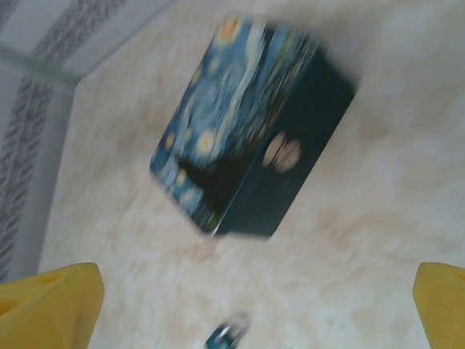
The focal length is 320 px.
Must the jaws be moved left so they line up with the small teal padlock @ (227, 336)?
Yes.
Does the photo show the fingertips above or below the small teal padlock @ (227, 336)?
Above.
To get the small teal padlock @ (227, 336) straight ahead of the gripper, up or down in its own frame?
Down.
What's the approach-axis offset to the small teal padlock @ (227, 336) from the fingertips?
13 centimetres.
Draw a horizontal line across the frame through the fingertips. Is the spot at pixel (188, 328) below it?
Yes.
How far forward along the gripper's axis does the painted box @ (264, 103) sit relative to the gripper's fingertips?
17 centimetres.
